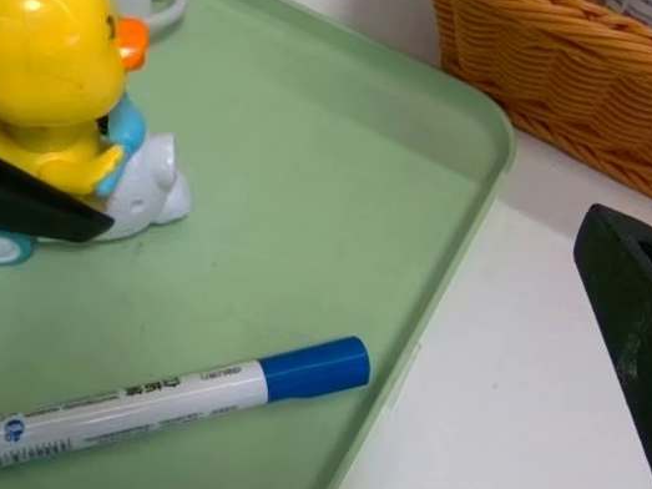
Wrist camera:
<question>Estimate the camera's range to the point at x=547, y=334.</question>
<answer>328 millimetres</answer>
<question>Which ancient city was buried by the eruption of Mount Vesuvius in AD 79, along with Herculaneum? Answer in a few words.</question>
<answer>Pompeii</answer>
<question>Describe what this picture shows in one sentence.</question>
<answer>A green tray on a white surface holds a yellow duck toy and a white marker with a blue cap, with a woven basket behind it and dark gripper parts at the edges.</answer>
<question>Need depth of the point at x=201, y=397 from the camera.</question>
<answer>264 millimetres</answer>
<question>What's the distance from my viewpoint to the white marker seen at x=151, y=402?</question>
<answer>258 millimetres</answer>
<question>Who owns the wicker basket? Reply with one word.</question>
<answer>Unknown</answer>
<question>What's the depth to the yellow duck toy seen at x=34, y=50?</question>
<answer>222 millimetres</answer>
